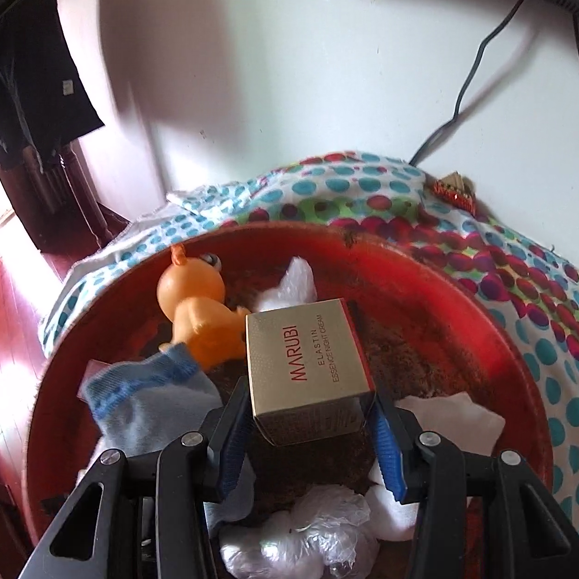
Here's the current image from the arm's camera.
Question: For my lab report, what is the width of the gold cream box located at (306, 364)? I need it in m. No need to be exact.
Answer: It measures about 0.04 m.

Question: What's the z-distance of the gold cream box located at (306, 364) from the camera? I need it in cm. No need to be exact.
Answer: It's about 10 cm away.

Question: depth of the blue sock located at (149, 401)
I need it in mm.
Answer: It's 109 mm away.

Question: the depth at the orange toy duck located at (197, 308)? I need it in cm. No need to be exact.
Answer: I'd estimate 15 cm.

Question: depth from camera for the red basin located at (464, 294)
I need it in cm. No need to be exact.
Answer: I'd say 17 cm.

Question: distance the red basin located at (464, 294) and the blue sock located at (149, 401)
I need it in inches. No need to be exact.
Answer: About 8 in, straight-line.

